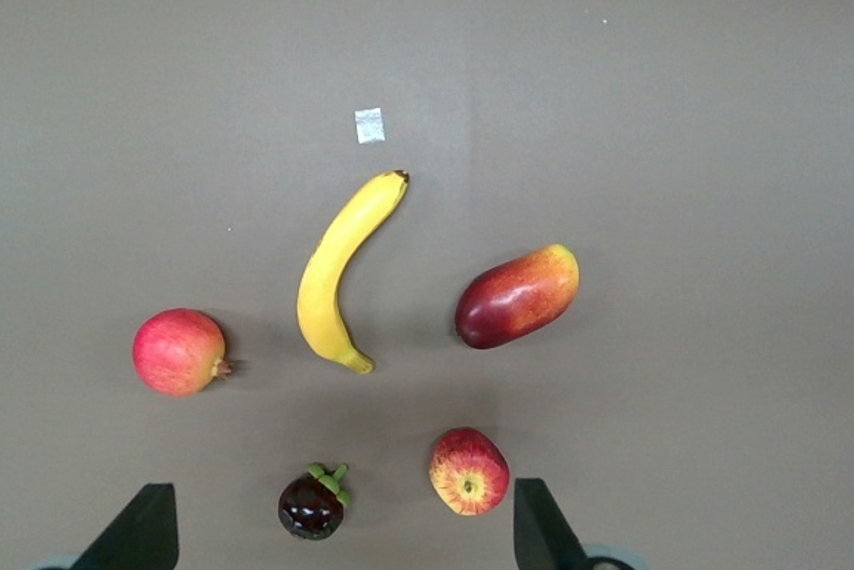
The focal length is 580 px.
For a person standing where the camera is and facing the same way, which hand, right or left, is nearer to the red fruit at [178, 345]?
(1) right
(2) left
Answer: 2
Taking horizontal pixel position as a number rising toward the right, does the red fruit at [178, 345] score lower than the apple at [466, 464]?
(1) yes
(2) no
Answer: 1
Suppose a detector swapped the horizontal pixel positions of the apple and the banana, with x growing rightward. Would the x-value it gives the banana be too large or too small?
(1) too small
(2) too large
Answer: 2
